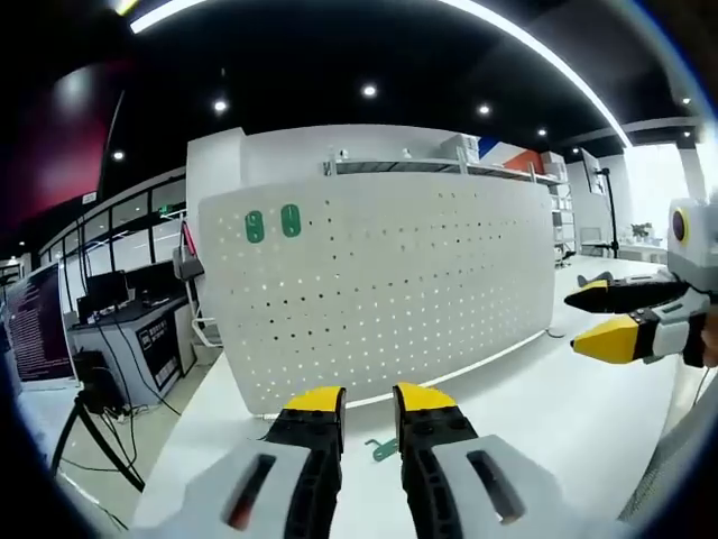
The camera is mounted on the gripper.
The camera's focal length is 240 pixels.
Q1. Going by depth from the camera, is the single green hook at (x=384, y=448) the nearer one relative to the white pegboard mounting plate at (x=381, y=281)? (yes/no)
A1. yes

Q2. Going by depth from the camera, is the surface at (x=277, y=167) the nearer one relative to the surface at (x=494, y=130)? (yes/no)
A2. yes

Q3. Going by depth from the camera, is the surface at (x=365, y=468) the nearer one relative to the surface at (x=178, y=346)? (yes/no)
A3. yes

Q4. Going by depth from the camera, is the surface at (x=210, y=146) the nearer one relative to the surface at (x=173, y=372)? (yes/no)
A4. no

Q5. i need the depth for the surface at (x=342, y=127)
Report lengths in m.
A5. 2.60 m

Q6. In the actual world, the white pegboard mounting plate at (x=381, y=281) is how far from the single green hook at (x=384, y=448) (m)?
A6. 0.24 m

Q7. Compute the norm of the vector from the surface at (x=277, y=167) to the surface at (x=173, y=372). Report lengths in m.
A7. 2.49 m

